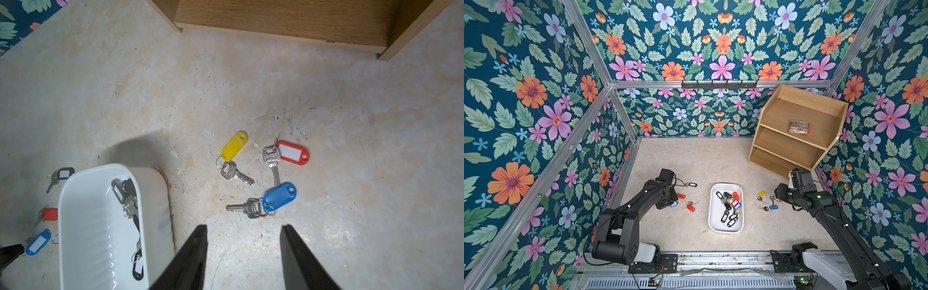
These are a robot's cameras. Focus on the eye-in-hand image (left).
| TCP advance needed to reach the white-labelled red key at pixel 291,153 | 12.8 cm |
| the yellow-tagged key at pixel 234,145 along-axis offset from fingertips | 15.2 cm |
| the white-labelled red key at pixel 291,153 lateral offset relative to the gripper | 7.3 cm right |
